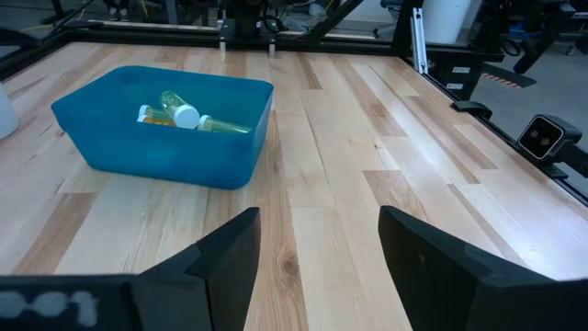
the point at (275,131) observed depth (inches) = 15.4
the point at (257,39)/the point at (400,163) closer to camera = point at (400,163)
closer: the point at (523,174) or the point at (547,68) = point at (523,174)
the point at (498,270) depth estimate (inches) = 2.4
the point at (69,28) depth value (inches) = 24.2
